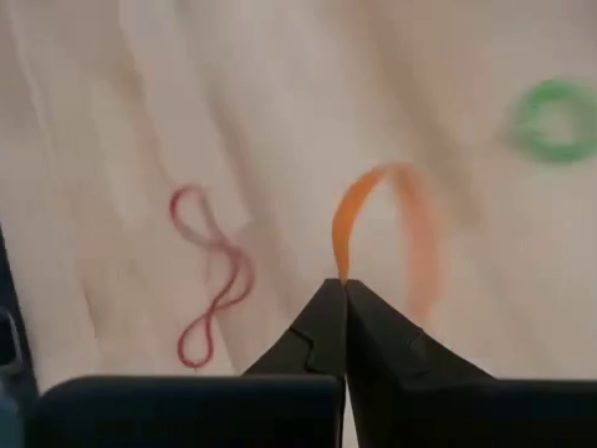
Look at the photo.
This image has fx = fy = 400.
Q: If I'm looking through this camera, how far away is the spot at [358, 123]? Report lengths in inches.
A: The spot at [358, 123] appears at a camera distance of 10.5 in.
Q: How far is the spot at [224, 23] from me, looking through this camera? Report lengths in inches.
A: The spot at [224, 23] lies at roughly 11.8 in from the camera.
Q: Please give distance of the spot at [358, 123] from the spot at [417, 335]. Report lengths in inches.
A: Taking depth into account, the spot at [358, 123] and the spot at [417, 335] are 8.4 in apart.
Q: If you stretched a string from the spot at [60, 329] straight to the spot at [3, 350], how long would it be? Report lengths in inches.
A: The distance separating the spot at [60, 329] and the spot at [3, 350] is roughly 1.5 in.
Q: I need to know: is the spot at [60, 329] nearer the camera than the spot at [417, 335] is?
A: No.
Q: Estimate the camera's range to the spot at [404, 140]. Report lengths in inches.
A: Along the camera's viewing axis, the spot at [404, 140] is 10.2 in out.
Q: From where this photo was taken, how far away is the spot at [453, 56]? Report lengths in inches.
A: The spot at [453, 56] is at a depth of 10.2 in.
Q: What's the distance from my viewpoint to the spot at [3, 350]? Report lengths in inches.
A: Looking through the camera, the spot at [3, 350] is about 11.3 in away.
